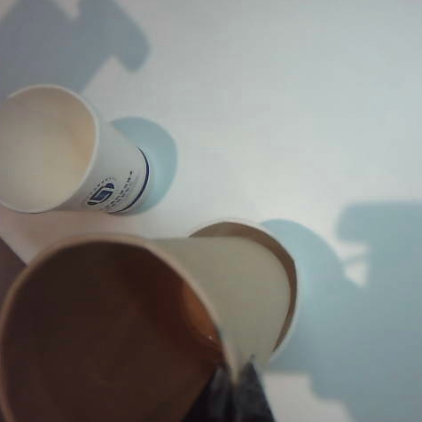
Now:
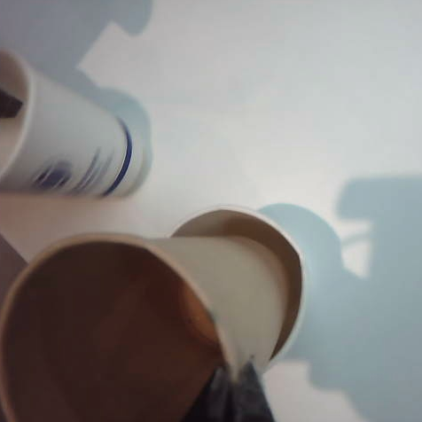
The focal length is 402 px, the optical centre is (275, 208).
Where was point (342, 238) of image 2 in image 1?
[336, 252]
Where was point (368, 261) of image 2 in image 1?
[359, 275]
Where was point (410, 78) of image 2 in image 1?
[399, 109]
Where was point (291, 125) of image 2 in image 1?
[291, 148]
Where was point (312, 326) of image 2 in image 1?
[306, 335]
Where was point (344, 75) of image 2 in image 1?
[340, 105]
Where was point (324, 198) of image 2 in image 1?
[320, 215]
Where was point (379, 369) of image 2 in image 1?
[368, 376]
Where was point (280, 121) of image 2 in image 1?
[281, 144]
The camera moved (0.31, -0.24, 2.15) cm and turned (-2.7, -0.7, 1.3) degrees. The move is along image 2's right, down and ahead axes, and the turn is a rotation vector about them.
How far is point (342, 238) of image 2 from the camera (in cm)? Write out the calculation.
Match in image 1: (336, 252)
Lens distortion: small
Without the rotation = (336, 252) rotated by (2.7, 0.7, -1.3) degrees = (342, 232)
Parallax in y = 232 - 238 = -6 px, too small to triangulate
Depth by eye ≈ 25.1 cm
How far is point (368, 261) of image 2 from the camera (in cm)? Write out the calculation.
Match in image 1: (359, 275)
Lens distortion: small
Without the rotation = (359, 275) rotated by (2.7, 0.7, -1.3) degrees = (365, 254)
Parallax in y = 254 - 261 = -7 px, too small to triangulate
Depth by eye ≈ 24.7 cm
